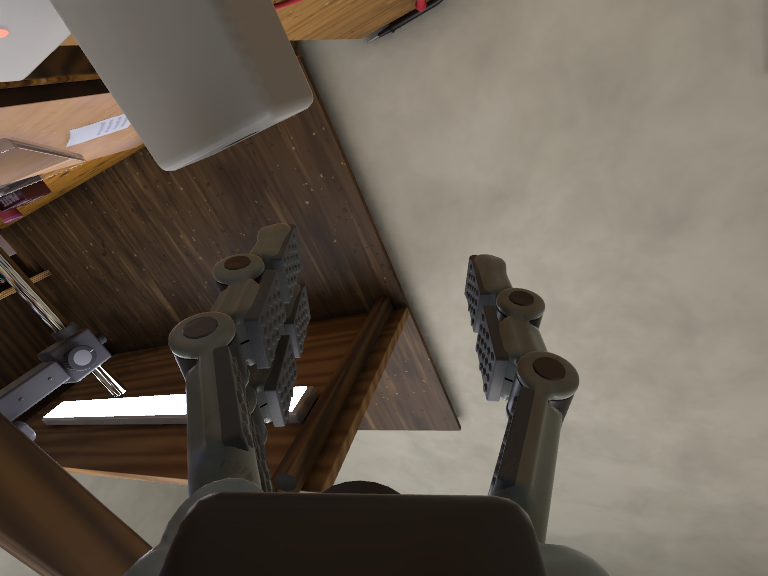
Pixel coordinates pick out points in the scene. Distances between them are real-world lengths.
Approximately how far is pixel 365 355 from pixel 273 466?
21.9 centimetres

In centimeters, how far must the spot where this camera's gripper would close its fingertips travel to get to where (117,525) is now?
31.4

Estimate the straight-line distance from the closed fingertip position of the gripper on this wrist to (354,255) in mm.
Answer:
597

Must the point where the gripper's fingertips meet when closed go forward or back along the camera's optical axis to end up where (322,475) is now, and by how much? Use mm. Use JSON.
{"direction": "forward", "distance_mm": 328}

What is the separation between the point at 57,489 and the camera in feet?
0.87

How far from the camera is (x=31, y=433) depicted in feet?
1.91

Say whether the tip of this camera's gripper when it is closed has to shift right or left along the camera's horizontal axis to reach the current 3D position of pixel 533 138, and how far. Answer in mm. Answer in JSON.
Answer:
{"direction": "right", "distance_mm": 221}

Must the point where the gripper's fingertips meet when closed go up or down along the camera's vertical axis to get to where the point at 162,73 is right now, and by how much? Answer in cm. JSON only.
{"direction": "up", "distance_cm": 4.8}

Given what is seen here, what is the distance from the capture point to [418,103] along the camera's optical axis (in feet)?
1.92

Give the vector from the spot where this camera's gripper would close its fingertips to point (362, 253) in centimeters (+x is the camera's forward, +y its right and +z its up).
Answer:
(58.3, -4.2, 6.5)

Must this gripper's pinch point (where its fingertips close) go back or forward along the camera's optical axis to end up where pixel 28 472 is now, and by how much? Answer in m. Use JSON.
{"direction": "forward", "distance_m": 0.108}

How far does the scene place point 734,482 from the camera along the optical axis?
0.78 m

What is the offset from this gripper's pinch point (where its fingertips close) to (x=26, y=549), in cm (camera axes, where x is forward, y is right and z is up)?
(10.1, -23.3, -17.2)

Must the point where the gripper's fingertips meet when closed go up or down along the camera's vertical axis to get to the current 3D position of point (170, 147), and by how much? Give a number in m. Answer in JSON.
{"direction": "up", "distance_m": 0.035}

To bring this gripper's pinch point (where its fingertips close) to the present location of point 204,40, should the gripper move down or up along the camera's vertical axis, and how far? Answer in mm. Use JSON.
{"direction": "up", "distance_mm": 51}

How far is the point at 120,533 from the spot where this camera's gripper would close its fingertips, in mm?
317

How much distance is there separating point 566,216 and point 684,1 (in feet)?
0.92

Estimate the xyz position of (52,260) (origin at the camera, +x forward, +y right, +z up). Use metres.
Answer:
(1.078, -0.944, 0.078)

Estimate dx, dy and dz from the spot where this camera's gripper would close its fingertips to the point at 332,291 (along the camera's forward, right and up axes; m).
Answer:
(0.659, -0.110, -0.009)

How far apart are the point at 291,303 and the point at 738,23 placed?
613 millimetres
